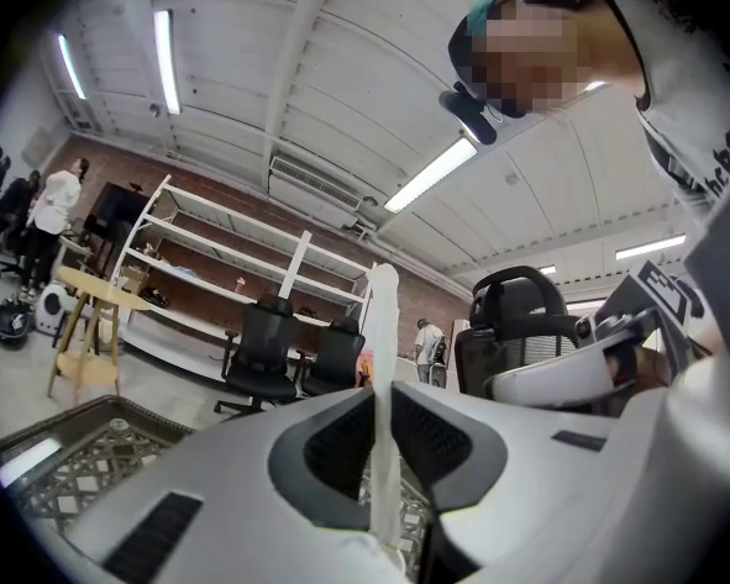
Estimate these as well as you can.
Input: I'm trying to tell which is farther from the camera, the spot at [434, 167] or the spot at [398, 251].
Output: the spot at [398, 251]
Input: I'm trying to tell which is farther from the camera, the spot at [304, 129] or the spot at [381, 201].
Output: the spot at [381, 201]
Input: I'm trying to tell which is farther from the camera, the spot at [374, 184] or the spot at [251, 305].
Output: the spot at [374, 184]
